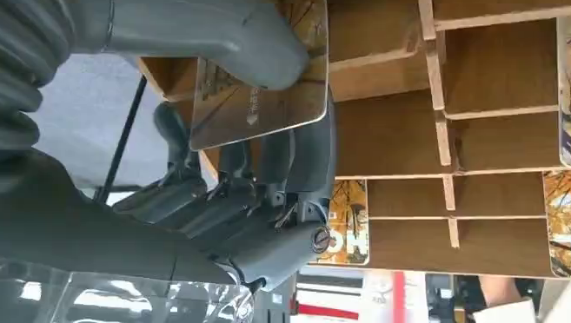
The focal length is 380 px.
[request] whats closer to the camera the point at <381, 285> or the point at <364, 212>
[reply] Looks like the point at <364, 212>.
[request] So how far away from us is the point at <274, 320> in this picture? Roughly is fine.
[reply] It's roughly 125 cm from the lens.
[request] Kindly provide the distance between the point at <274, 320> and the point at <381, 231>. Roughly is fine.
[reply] Looks like 117 cm.
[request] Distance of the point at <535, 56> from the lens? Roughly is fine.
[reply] Maybe 12 cm.
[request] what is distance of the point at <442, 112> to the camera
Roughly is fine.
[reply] It's about 13 cm away.
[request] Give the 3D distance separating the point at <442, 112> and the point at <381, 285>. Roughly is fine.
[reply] It comes to 35 cm.
